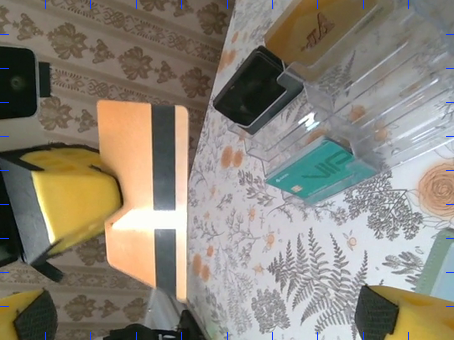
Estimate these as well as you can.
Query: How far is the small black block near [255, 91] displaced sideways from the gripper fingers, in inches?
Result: About 2.0 in to the right.
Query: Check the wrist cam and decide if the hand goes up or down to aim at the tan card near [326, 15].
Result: That's a move up.
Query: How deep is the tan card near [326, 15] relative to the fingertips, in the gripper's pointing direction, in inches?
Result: 8.0 in along the approach axis.
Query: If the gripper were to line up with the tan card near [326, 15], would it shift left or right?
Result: Hmm, right.
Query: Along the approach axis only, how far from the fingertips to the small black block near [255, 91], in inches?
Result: Approximately 10.0 in.
